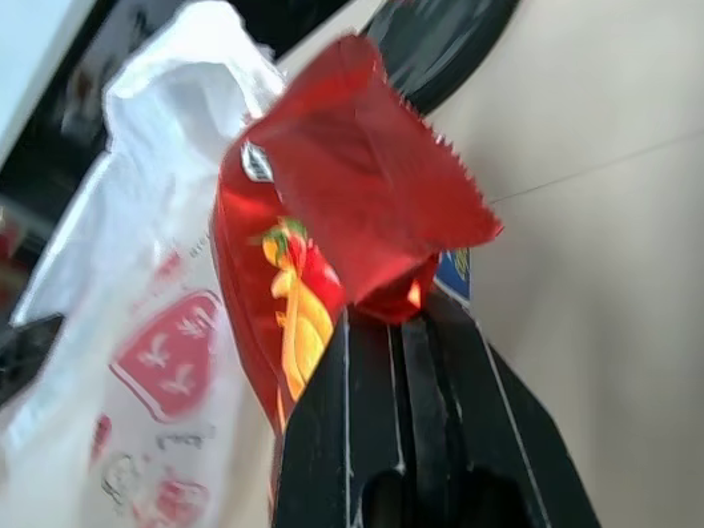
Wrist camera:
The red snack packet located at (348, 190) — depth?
8.7 cm

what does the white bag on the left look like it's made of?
thin, shiny plastic

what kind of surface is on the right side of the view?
a smooth, pale surface with a thin line across it

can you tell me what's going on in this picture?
a black gripper is up against a crumpled shiny red packet with a yellow and orange design, next to a white bag with red prints on it.

